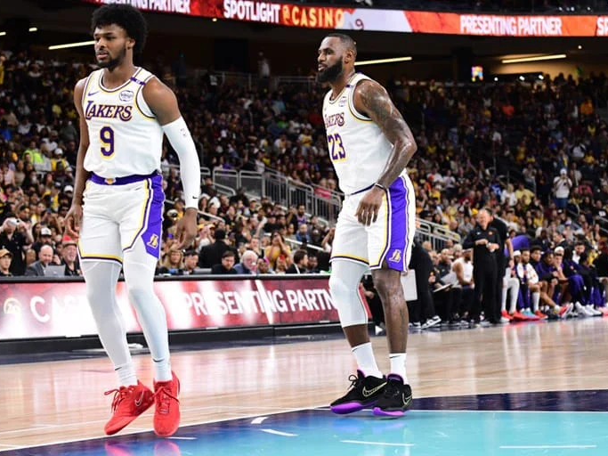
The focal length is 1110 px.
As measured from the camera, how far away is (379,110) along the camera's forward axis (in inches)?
254

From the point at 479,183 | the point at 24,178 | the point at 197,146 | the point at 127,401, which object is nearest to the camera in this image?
the point at 127,401

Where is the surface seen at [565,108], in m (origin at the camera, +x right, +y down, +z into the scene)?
(8.22, -3.76, 34.90)

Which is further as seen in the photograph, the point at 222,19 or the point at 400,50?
the point at 400,50

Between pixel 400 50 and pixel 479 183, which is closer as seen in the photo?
pixel 479 183

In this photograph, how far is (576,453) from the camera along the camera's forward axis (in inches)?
179

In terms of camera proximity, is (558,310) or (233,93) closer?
(558,310)

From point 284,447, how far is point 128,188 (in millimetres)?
1636

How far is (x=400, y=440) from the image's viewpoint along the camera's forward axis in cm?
515

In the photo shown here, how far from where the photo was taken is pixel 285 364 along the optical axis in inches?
409

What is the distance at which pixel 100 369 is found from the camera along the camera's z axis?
1040cm

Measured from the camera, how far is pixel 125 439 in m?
5.46

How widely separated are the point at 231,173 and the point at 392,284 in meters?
17.8

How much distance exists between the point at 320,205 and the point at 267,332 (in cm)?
994

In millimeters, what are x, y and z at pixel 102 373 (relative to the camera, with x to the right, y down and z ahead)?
(-1789, 1294, 9861)

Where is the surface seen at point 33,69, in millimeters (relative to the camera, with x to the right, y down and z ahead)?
(-5712, -3354, 23401)

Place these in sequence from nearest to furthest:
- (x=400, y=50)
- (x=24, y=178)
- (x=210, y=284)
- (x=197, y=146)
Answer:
1. (x=210, y=284)
2. (x=24, y=178)
3. (x=197, y=146)
4. (x=400, y=50)

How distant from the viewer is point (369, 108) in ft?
21.3

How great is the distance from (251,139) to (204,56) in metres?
10.1

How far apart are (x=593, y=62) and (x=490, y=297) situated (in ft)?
84.2

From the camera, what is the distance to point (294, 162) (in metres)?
26.2

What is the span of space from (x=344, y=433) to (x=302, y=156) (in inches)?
838

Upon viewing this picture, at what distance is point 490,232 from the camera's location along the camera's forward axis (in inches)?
688
